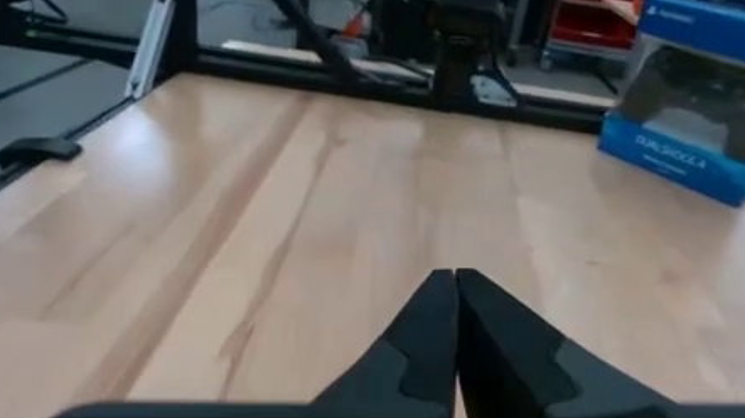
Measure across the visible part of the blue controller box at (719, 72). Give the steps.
True size ~ 18.3 cm
Endpoints: (682, 184), (741, 10)
Apparent size = sqrt((741 - 682)**2 + (184 - 10)**2) = 184 px
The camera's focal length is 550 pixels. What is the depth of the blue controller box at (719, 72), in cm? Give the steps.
Depth = focal length * true size / apparent size = 550 * 18.3 / 184 = 54.7 cm
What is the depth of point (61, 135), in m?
0.50
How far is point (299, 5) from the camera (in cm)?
67.0
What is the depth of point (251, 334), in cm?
32.3
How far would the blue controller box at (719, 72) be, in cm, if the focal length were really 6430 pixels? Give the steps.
Depth = focal length * true size / apparent size = 6430 * 18.3 / 184 = 639.5 cm
